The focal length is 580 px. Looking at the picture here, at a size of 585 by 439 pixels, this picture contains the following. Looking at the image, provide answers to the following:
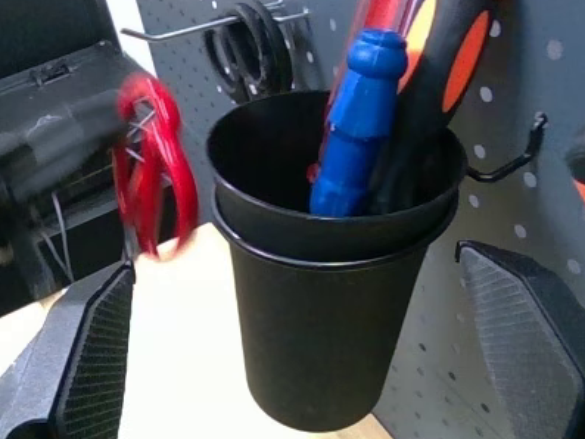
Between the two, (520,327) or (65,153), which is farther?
(65,153)

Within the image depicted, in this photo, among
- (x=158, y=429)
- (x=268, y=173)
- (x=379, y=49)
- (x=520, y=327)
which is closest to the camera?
(x=520, y=327)

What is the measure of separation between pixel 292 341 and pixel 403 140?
7.6 cm

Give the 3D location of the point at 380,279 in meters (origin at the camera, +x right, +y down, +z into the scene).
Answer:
(0.027, 0.018, 0.179)

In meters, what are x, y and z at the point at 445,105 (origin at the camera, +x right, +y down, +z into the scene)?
(0.049, -0.037, 0.191)

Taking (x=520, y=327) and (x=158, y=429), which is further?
(x=158, y=429)

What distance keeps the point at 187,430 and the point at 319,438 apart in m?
0.105

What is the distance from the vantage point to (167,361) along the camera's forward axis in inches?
20.03

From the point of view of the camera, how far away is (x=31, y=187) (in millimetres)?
277

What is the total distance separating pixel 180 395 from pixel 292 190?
31.1 centimetres

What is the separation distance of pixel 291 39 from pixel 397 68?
0.177 m

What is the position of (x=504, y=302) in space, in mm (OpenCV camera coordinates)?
(39, 15, 109)

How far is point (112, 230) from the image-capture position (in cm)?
90.2

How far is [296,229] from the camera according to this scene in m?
0.164

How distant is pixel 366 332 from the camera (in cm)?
19.6

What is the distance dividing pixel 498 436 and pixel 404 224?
19.4cm

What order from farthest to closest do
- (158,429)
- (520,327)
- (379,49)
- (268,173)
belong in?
(158,429) > (268,173) > (379,49) > (520,327)

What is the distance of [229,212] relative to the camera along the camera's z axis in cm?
17.8

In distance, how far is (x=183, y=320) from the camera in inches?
21.40

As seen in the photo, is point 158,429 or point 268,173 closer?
point 268,173

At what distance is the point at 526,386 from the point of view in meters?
0.098

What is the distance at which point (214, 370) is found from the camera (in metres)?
0.498

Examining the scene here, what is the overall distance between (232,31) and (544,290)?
257 mm
